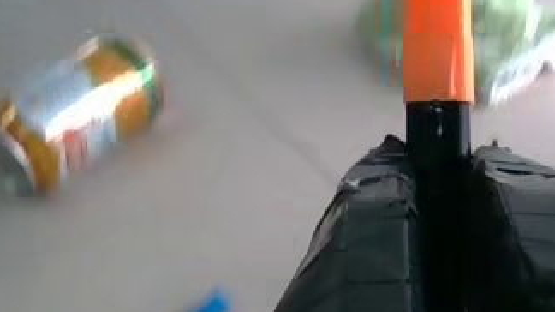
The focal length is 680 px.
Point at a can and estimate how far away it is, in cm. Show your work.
Pixel: (45, 131)
Edges: (41, 69), (101, 157)
Span in the image = sqrt((101 - 41)^2 + (157 - 69)^2) = 107 px
Physical span: about 6.7 cm
Distance = focal length * physical span / span in the image = 680 * 6.7 / 107 = 42.6 cm
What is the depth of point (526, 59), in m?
0.514
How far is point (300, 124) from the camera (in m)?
0.488
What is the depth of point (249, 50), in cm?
58.7
